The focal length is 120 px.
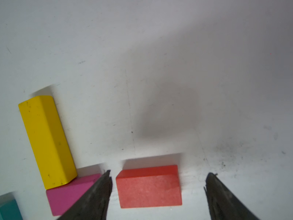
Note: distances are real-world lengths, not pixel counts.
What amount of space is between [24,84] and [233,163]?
24.2cm

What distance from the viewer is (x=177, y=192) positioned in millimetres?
111

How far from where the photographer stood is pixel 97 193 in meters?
0.079

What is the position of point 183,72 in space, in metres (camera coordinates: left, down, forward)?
(-0.037, -0.034, 0.118)

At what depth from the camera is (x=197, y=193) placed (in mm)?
123

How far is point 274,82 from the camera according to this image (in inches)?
4.07

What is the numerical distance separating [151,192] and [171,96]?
0.087 meters

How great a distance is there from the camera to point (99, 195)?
0.265 ft

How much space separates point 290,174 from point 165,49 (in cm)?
16.1

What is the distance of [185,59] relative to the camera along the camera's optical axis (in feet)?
0.385

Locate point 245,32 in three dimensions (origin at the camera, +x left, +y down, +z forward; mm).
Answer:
(-90, -65, 106)

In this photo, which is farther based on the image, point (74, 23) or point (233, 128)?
point (74, 23)

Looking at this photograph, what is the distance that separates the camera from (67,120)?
0.478ft

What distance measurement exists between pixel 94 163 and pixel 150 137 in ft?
0.231

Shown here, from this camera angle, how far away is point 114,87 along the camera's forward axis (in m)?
0.133

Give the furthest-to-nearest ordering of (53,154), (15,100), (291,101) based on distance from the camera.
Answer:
(15,100)
(53,154)
(291,101)

